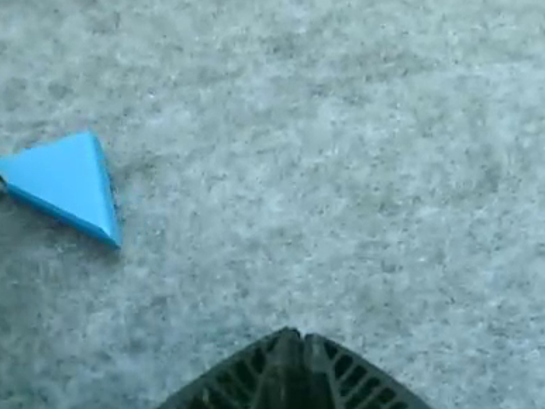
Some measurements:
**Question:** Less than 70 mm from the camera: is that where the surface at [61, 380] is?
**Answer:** no

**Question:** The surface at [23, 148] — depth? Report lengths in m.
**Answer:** 0.188 m from the camera.

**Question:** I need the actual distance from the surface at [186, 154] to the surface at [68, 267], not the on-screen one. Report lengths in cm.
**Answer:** 4.3 cm

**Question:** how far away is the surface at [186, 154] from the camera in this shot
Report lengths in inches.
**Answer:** It's 7.1 in away.

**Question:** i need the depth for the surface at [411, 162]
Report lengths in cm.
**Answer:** Depth: 17.3 cm.

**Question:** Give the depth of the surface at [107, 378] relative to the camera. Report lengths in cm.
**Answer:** Roughly 15.8 cm.

